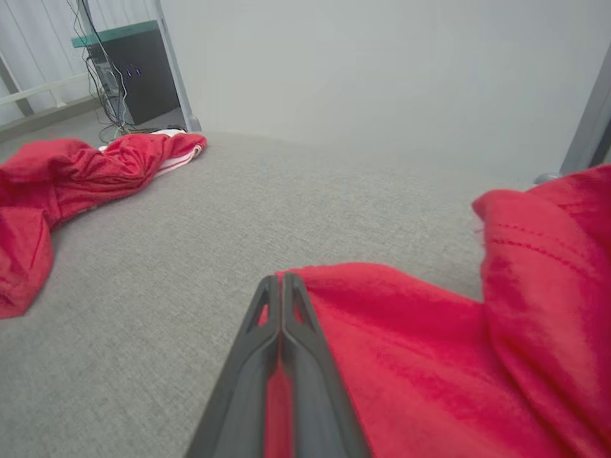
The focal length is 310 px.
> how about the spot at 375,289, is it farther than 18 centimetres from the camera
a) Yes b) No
b) No
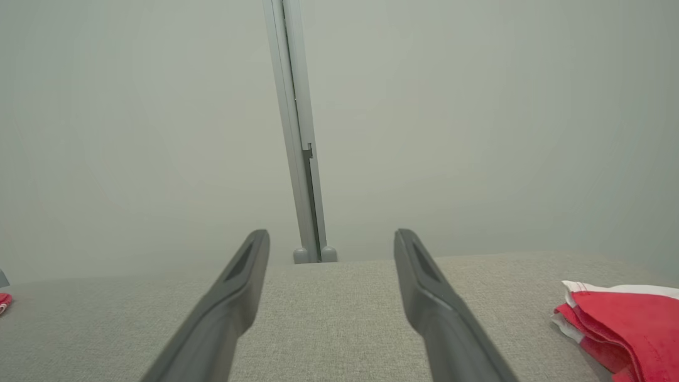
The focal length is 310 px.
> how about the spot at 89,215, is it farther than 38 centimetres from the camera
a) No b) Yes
b) Yes
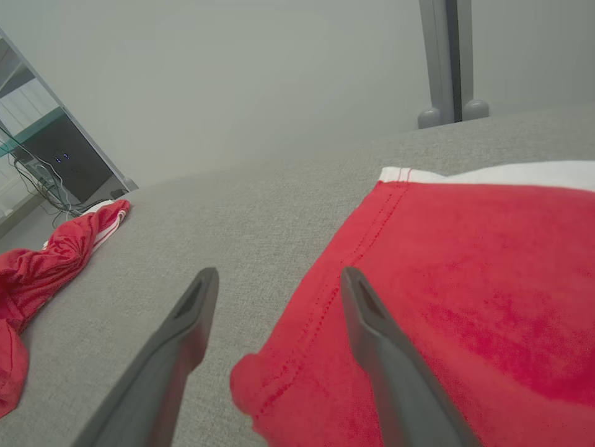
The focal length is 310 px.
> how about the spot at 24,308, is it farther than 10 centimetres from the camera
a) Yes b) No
a) Yes
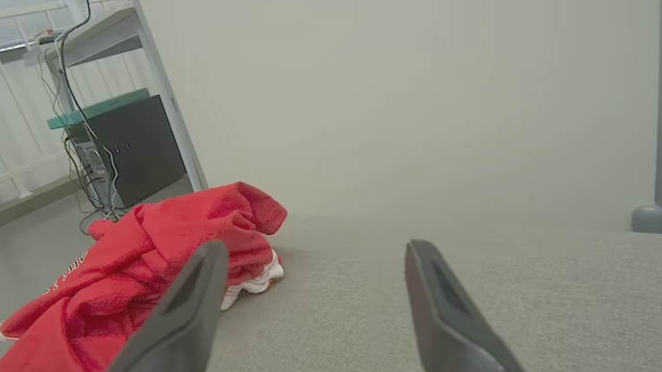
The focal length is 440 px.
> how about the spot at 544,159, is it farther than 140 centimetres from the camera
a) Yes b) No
b) No
